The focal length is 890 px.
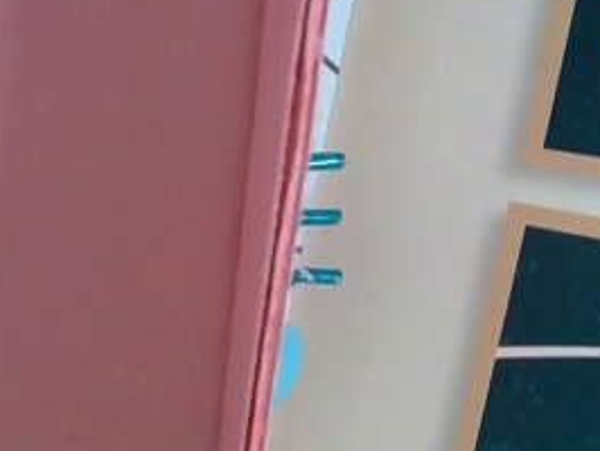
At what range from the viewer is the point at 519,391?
0.505 metres

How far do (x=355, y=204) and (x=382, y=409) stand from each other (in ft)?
0.394

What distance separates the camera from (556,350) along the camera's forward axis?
50.2 centimetres

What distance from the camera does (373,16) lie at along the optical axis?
0.527m

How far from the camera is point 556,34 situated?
0.509 metres

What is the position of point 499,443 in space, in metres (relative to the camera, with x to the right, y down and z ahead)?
(0.110, 0.122, 0.507)

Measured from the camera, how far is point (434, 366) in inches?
20.32

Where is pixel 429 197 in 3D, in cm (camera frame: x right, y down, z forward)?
(7.2, -1.6, 52.0)

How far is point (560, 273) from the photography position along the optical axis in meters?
0.504

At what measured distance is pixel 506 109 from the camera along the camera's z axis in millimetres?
513

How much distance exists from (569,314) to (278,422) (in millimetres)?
176

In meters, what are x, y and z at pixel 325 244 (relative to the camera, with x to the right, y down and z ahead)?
(0.014, 0.012, 0.529)

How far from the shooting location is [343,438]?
0.524 metres

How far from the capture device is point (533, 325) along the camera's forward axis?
505 millimetres
